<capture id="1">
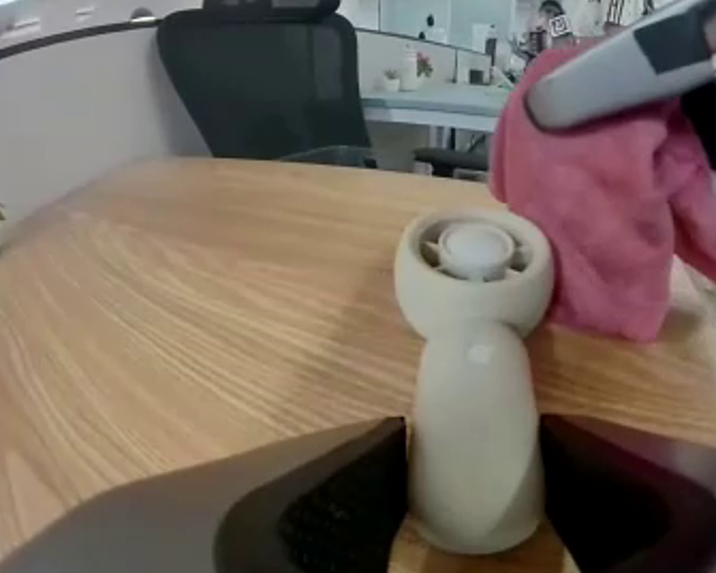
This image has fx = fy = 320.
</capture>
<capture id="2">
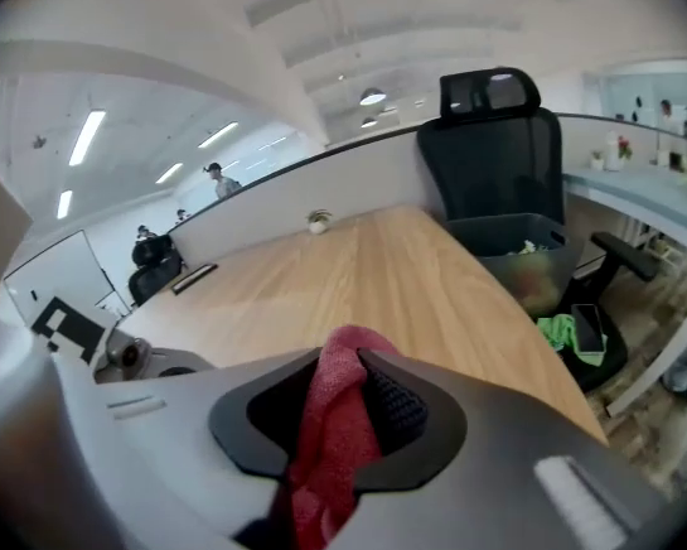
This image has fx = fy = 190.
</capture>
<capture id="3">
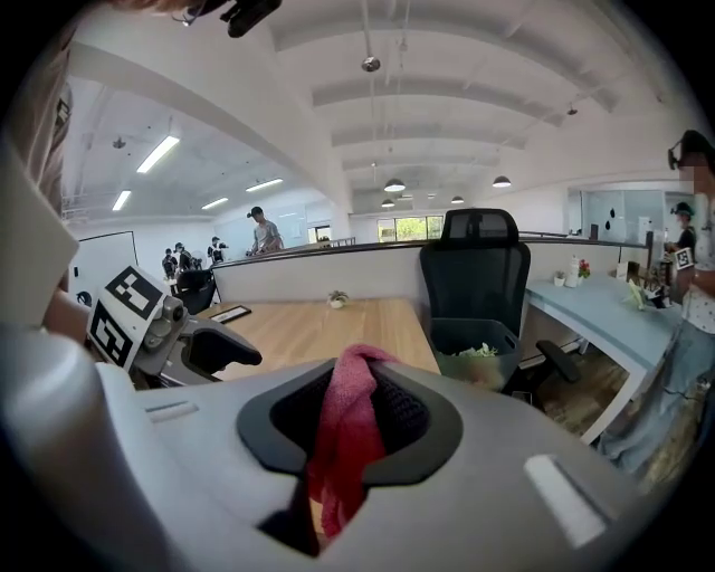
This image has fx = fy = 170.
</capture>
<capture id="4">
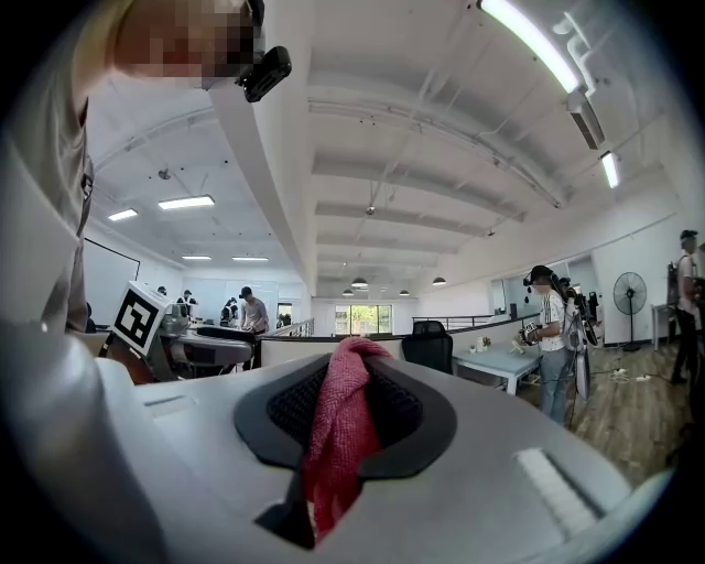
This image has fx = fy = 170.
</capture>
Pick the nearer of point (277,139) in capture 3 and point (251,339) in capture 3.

point (251,339) in capture 3

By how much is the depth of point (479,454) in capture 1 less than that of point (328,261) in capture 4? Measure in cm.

611.9

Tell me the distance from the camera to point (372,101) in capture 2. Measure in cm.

285.2

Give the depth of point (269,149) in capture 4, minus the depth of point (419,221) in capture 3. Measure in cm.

-471.2

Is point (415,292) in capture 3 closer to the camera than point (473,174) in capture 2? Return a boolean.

false

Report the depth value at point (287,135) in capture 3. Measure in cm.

169.8

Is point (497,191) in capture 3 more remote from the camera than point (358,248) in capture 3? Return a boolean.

true

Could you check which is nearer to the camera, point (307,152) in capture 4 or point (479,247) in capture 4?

point (307,152) in capture 4

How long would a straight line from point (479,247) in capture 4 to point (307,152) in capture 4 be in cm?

589.6

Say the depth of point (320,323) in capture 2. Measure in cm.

25.8

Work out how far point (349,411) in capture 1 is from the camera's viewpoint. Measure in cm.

13.4

